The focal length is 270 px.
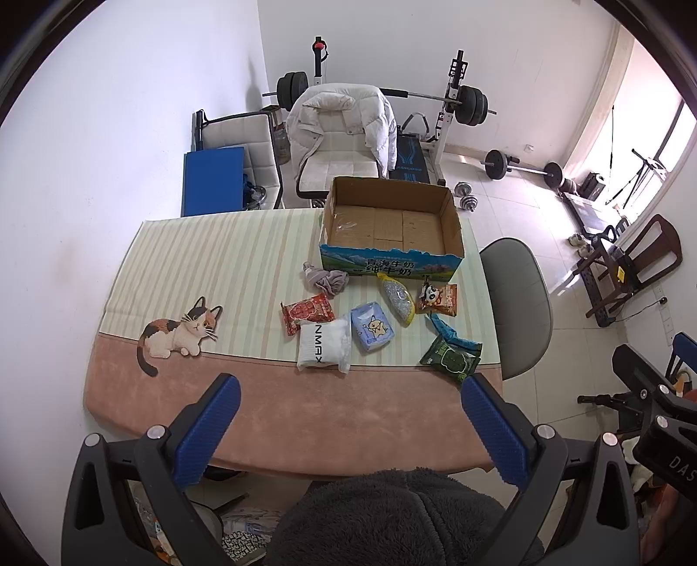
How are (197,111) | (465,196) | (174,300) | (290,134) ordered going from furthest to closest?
(465,196) → (290,134) → (197,111) → (174,300)

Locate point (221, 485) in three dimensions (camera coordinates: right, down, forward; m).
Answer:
(-0.588, 0.877, 0.901)

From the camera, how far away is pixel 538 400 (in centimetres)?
111.6

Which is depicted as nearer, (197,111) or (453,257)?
(453,257)

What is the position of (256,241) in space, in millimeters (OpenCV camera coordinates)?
(-264, -153, 721)

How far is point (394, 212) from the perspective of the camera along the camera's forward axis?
75.9 cm

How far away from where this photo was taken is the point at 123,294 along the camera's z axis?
2.099ft

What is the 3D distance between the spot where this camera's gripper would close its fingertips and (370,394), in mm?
441

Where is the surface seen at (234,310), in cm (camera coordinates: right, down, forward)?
(-28.5, 3.8, 62.2)

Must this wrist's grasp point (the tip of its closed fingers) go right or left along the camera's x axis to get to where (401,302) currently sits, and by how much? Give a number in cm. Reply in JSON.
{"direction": "right", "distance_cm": 12.3}

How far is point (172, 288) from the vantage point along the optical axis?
65.0 centimetres

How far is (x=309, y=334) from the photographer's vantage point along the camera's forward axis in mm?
552

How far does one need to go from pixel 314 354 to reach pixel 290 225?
1.309ft

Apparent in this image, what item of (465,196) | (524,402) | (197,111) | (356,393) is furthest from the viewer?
(465,196)

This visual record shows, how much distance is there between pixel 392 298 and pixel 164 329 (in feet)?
1.988

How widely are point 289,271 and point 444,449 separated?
56.1 cm

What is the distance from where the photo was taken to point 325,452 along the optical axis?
1.564ft

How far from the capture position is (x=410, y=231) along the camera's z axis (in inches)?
28.66

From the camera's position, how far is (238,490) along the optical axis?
897mm

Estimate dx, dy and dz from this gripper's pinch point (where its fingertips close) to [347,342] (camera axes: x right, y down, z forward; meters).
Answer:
(-0.002, 0.066, 0.431)

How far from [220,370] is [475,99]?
2.030m

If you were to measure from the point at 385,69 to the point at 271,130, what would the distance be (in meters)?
1.239

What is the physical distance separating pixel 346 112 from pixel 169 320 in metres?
1.299

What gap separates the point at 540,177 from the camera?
209.8 centimetres

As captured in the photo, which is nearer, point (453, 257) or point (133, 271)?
point (453, 257)

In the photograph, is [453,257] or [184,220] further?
[184,220]

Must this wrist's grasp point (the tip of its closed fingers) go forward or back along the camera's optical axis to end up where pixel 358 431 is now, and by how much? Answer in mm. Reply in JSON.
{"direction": "forward", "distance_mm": 367}
